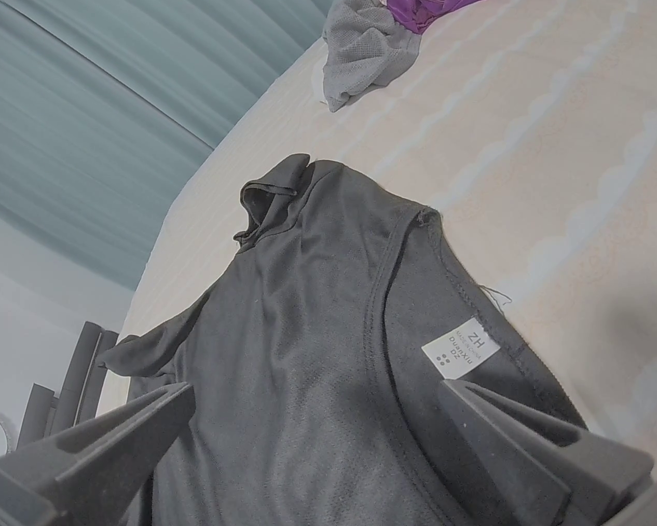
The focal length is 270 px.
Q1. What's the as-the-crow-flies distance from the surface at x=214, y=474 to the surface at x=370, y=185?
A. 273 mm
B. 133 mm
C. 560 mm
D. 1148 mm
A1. A

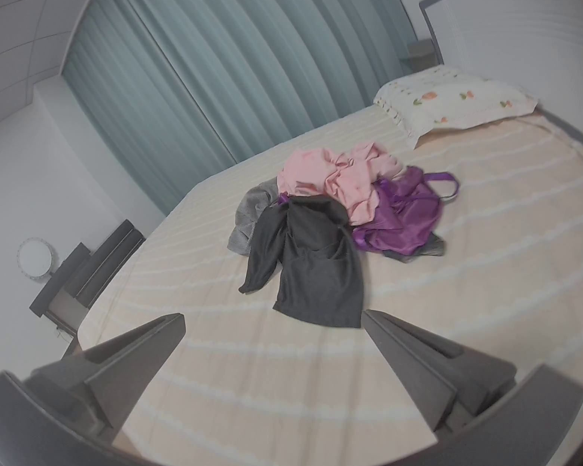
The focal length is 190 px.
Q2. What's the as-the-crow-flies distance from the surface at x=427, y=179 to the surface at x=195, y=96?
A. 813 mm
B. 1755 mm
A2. B

